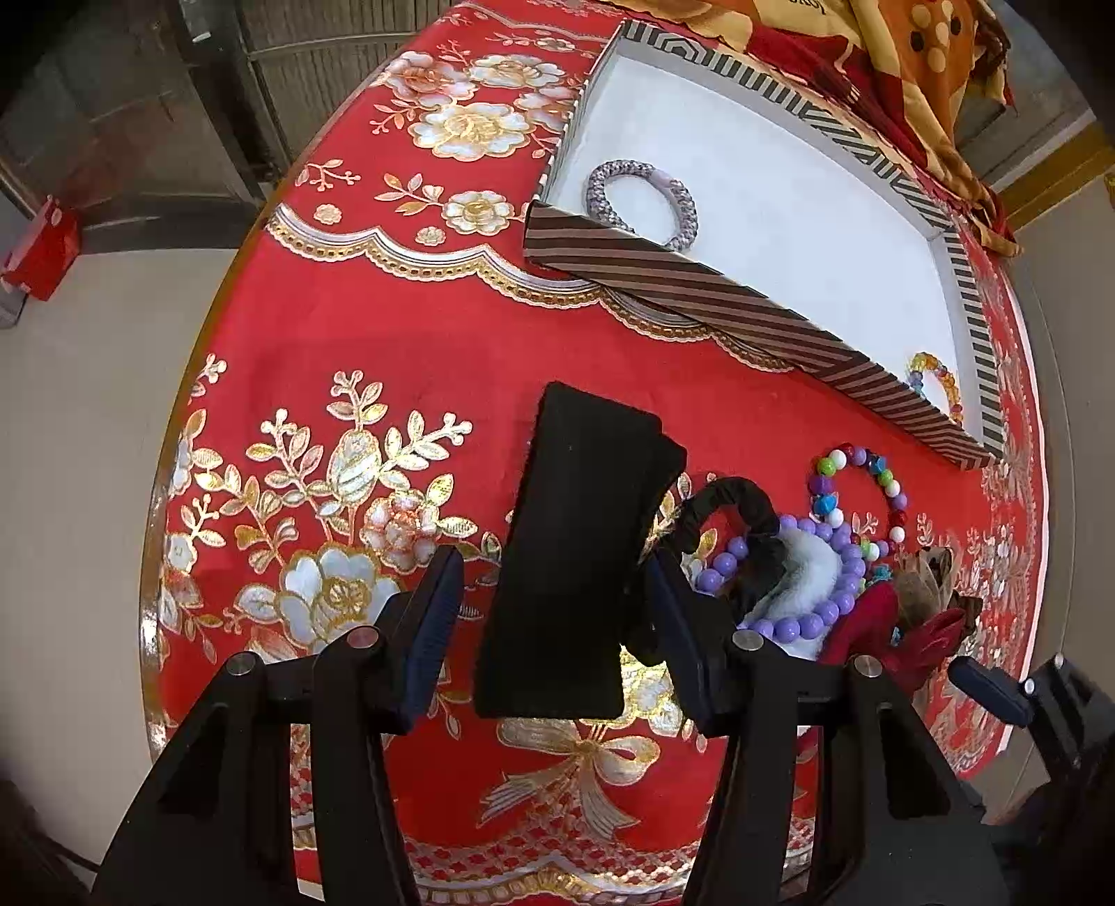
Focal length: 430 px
From the lens, the black headband at (x=579, y=558) is about 12.3 cm away.
The estimated width of the black headband at (x=579, y=558) is 4.1 cm.
